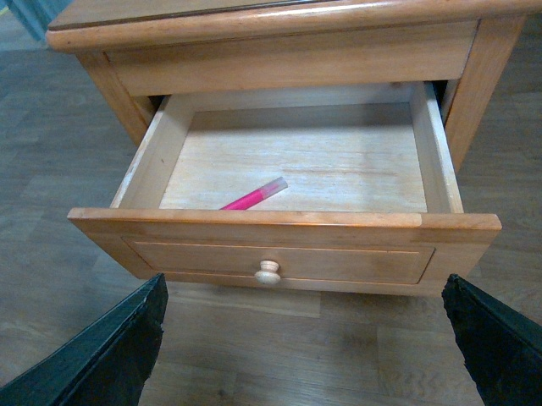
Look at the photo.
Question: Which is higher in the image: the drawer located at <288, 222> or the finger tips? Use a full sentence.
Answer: In the image, the drawer located at <288, 222> appears higher than the finger tips.

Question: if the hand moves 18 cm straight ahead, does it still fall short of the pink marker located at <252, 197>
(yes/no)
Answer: Yes.

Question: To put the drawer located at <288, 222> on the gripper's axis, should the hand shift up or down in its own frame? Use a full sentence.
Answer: In the gripper's frame, the vertical direction toward the drawer located at <288, 222> is down.

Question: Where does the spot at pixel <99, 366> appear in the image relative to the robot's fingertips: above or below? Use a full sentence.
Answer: In the image, the spot at pixel <99, 366> is below the robot's fingertips.

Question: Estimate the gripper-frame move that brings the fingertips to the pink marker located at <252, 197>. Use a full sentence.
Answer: The fingertips will meet the pink marker located at <252, 197> after a gripper-frame move of 3.2 cm left, 13.4 cm down and 30.0 cm forward.

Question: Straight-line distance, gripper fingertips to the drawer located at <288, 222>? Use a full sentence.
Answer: The drawer located at <288, 222> is located 18.1 cm from the end effector's fingertips.

